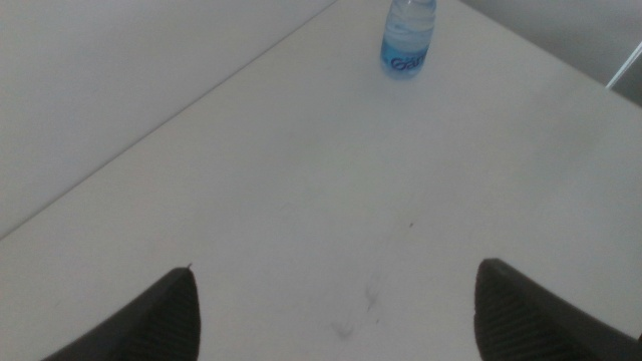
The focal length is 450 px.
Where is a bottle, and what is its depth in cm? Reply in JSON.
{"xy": [411, 14], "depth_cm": 55.6}
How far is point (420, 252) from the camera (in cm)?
53.9
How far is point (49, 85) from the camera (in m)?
0.477
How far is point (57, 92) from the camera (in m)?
0.489
